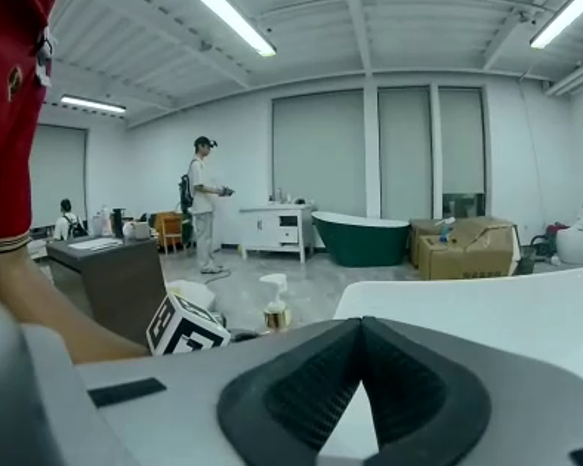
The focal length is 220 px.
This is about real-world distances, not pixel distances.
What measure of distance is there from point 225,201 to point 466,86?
4.534 metres

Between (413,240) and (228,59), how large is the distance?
3600 millimetres

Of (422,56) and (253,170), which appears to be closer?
(422,56)

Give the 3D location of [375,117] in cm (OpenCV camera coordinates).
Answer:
(118.9, -175.1, 291.8)

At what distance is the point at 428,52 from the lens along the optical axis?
6.952 feet

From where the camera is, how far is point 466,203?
8.813 feet

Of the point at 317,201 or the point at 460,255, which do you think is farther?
the point at 317,201

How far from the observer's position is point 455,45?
1.798 meters

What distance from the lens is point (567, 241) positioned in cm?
144.3

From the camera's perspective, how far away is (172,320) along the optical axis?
10.19 inches

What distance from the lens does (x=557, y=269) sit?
4.824 ft

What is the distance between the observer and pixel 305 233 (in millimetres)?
3245

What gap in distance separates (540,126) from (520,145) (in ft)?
1.784

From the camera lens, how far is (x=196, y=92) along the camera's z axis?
3856mm

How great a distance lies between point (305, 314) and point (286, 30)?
3.140 metres

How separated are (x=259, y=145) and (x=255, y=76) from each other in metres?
1.173

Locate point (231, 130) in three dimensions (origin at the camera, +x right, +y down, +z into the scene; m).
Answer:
(-1.143, -1.785, 3.879)

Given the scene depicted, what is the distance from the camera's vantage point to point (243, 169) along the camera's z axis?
3.908 metres

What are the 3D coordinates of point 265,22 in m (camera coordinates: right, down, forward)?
(-0.472, -2.378, 2.022)

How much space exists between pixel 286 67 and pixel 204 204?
7.917ft

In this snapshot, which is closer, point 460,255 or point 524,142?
point 460,255
